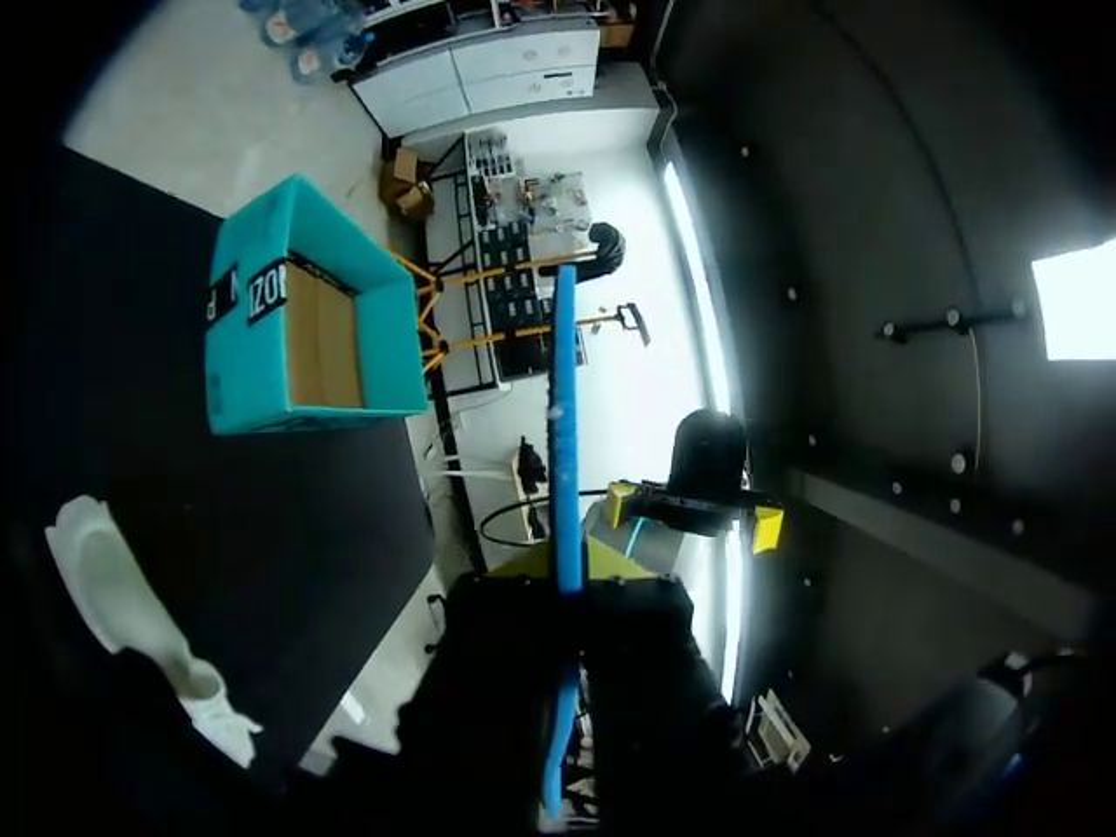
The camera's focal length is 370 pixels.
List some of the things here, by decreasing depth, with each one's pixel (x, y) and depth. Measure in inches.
brown cardboard box: [401, 190]; 92.2 in
brown cardboard box: [321, 342]; 21.4 in
teal cardboard box: [311, 323]; 20.2 in

